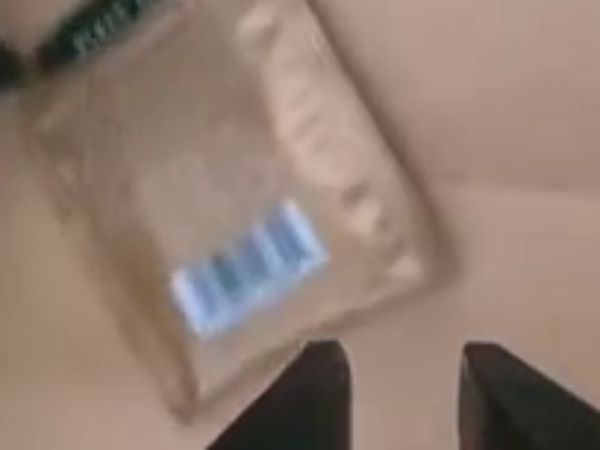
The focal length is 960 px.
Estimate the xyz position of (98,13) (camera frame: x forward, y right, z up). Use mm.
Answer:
(182, -38, 40)

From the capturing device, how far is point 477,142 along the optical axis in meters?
0.156

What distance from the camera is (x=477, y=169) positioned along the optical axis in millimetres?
156

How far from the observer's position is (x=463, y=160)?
0.157 meters

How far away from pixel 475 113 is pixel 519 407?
7.7cm

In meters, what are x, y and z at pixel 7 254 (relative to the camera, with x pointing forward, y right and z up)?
(0.197, -0.059, -0.006)

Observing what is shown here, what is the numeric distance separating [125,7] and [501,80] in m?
0.072

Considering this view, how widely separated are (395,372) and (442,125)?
0.142ft

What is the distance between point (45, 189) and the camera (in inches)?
7.54

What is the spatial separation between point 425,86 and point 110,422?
0.299ft

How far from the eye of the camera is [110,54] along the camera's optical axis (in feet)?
0.597

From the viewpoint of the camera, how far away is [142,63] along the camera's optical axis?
0.179m

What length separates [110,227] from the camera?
0.611 feet

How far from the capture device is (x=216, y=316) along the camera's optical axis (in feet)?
0.586

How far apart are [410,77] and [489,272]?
0.035m

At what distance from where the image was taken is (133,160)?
183 mm

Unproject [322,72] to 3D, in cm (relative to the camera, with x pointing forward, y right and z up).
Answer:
(16.5, 0.4, 2.6)
